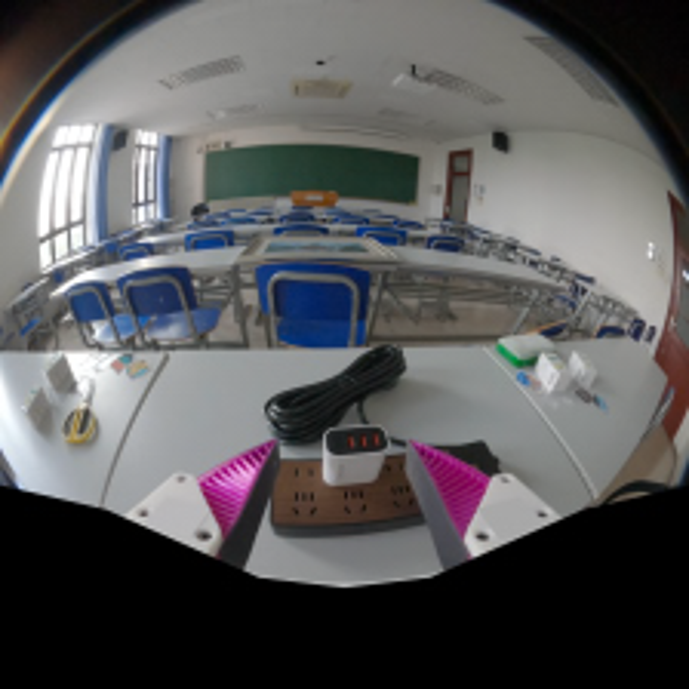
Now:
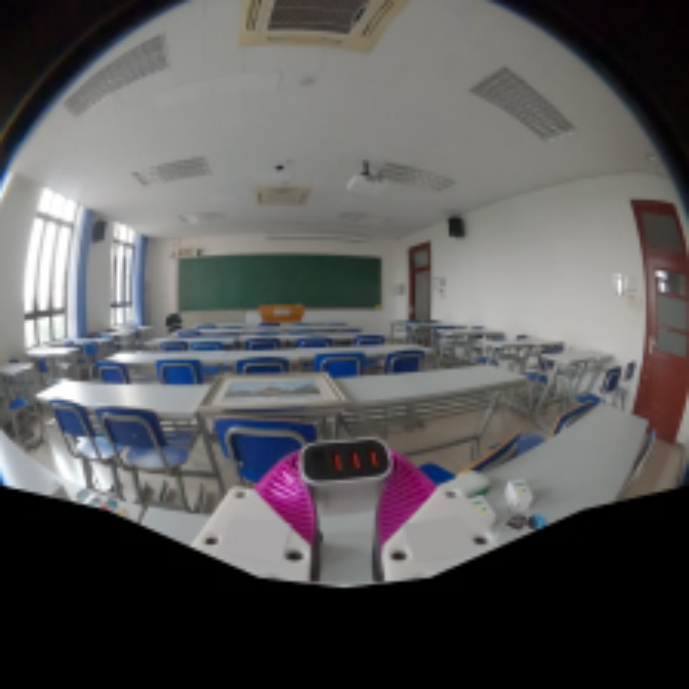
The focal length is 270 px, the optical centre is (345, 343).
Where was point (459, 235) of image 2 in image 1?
[503, 149]
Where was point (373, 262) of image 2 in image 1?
[411, 160]
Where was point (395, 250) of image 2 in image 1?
[435, 152]
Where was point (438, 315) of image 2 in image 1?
[474, 220]
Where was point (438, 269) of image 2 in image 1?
[478, 176]
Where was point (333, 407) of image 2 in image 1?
[383, 263]
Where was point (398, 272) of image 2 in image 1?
[436, 173]
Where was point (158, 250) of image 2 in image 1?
[183, 148]
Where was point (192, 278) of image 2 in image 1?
[219, 169]
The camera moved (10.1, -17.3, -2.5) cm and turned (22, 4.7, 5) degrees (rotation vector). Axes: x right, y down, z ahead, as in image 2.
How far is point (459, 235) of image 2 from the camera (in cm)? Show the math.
In image 1: (503, 149)
Lens distortion: too large to triangulate
Depth by eye ≈ 460.4 cm
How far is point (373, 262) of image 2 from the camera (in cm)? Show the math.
In image 1: (411, 160)
Lens distortion: too large to triangulate
Depth by eye ≈ 731.3 cm
